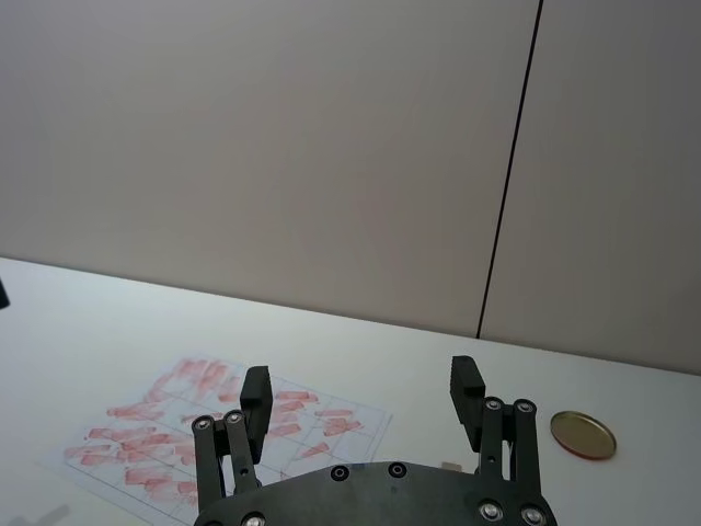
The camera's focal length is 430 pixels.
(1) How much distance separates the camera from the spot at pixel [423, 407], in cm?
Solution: 50.3
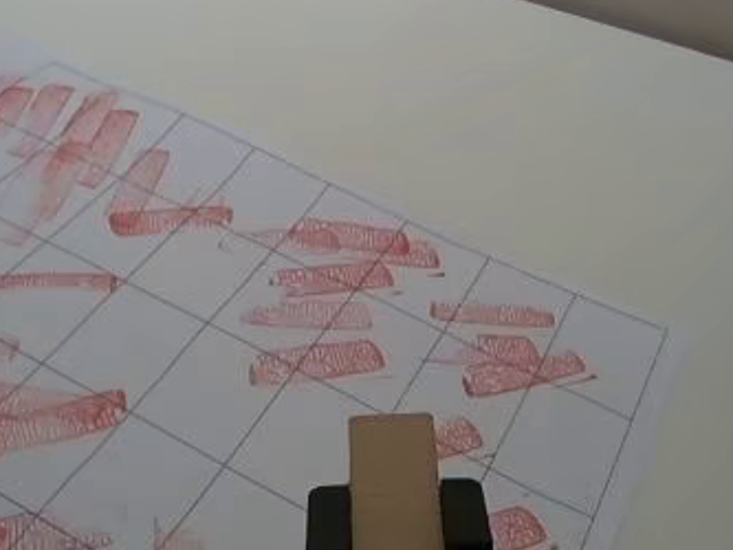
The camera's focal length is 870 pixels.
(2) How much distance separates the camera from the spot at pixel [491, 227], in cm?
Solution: 32.1
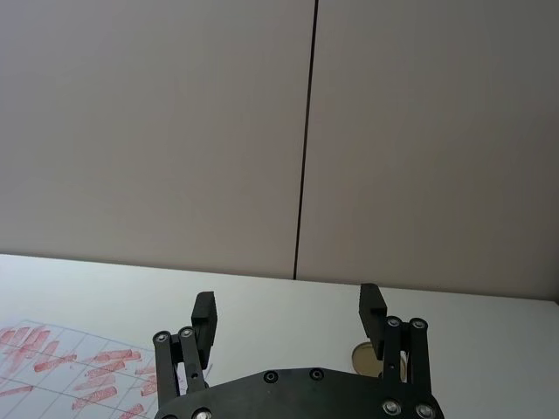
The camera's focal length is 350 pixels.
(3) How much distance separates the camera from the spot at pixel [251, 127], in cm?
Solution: 47.9
